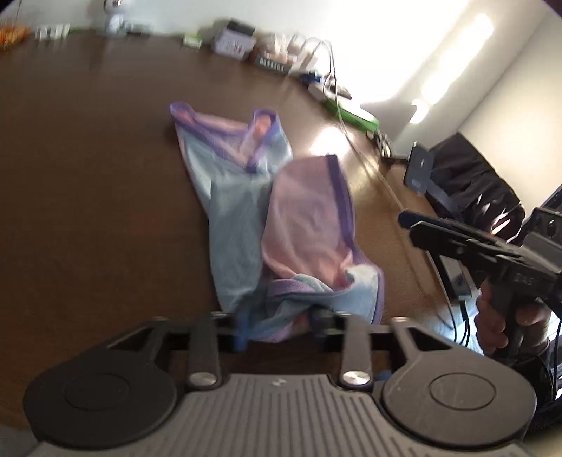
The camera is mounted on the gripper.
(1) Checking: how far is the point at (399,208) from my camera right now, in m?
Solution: 0.441 m
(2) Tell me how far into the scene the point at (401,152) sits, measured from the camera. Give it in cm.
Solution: 117.9 cm
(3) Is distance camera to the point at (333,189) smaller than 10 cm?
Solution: No
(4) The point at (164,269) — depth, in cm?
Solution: 17.4 cm
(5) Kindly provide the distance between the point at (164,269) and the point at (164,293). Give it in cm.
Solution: 1.8 cm
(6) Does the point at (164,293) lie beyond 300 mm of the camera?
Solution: No
